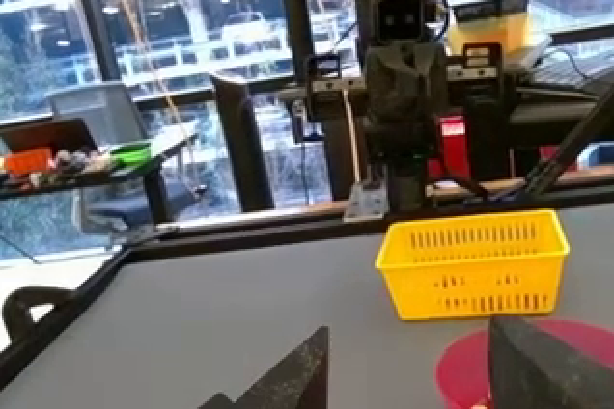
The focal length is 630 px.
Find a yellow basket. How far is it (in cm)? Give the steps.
Pixel: (472, 265)
Endpoints: (381, 270), (562, 260)
Span in the image = sqrt((562 - 381)^2 + (270 - 260)^2) = 181 px
Physical span: about 14.4 cm
Depth = focal length * physical span / span in the image = 630 * 14.4 / 181 = 50.1 cm
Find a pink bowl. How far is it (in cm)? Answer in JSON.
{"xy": [462, 371], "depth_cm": 40.4}
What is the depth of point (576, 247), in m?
0.646
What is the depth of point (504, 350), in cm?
9.7
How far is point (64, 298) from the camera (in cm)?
67.6
